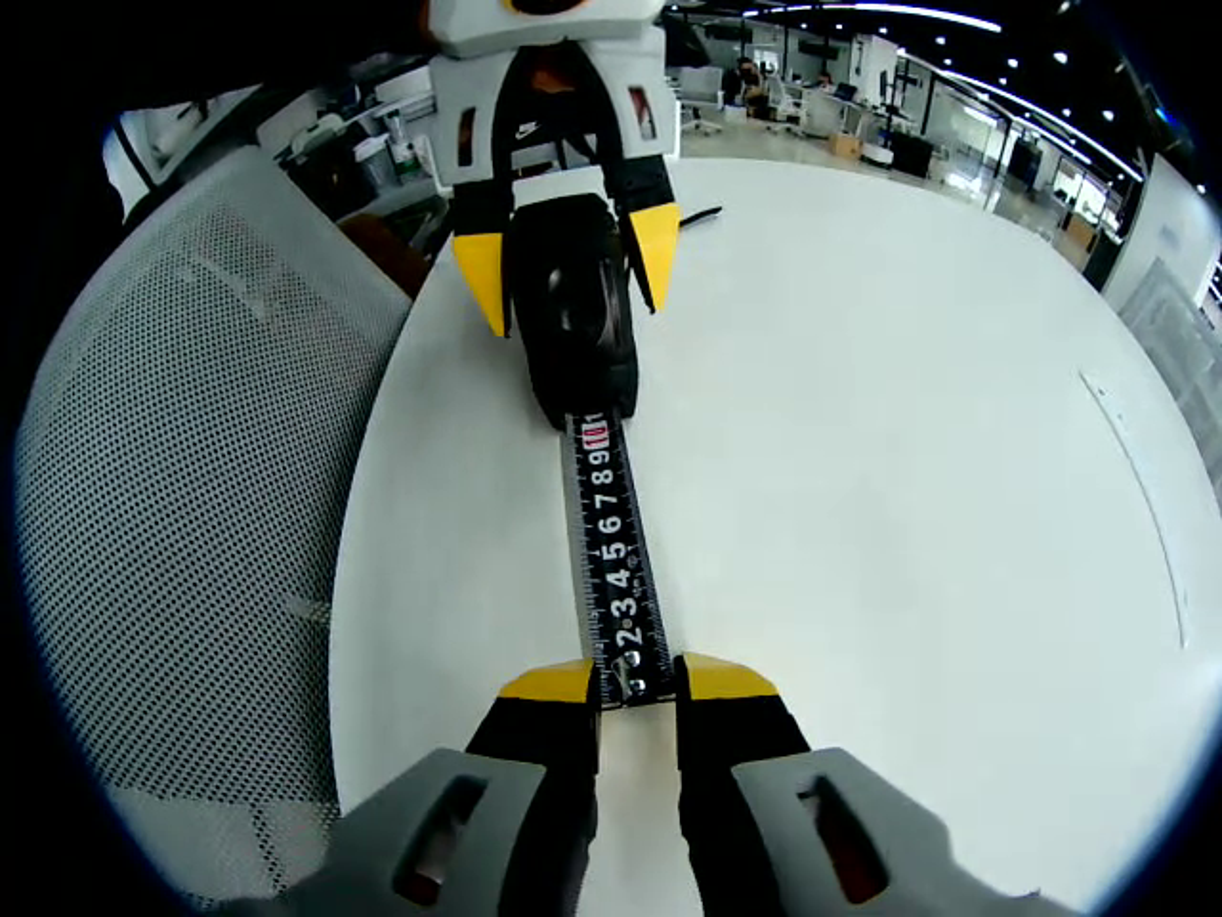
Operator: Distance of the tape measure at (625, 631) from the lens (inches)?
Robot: 4.7 in
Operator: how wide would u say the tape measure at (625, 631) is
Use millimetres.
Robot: 24 mm
